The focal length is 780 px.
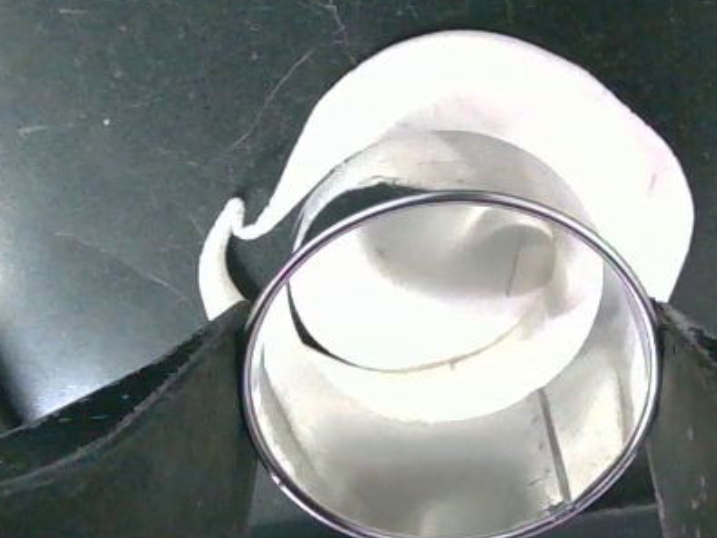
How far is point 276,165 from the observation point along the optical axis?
0.166 meters

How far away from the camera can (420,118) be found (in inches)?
6.04

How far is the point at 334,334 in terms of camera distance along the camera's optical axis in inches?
6.65

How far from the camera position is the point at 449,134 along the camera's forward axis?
150 mm

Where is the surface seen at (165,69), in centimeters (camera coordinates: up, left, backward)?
(3.9, 3.7, -15.4)

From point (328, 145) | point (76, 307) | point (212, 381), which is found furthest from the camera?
point (76, 307)

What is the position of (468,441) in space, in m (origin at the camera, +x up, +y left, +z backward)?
(-0.034, -0.022, -0.156)

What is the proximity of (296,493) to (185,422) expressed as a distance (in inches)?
1.45

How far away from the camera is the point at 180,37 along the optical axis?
150 mm

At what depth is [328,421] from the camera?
0.153 m

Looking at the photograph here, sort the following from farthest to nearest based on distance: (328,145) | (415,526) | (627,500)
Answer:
(627,500)
(328,145)
(415,526)

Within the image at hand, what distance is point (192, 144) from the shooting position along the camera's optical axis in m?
0.163

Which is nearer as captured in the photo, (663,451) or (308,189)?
(663,451)

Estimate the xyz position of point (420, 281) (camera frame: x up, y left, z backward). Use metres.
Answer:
(-0.002, -0.014, -0.164)

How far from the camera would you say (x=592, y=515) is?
0.760ft

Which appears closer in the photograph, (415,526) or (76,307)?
(415,526)

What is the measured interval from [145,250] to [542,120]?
0.298 feet

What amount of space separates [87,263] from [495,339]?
92 millimetres

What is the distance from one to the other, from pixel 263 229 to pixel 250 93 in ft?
0.103

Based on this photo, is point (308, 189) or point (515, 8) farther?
point (308, 189)

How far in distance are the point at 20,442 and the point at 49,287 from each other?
0.104 metres

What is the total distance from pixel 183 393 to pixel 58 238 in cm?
8.8

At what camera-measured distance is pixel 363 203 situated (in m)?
0.121
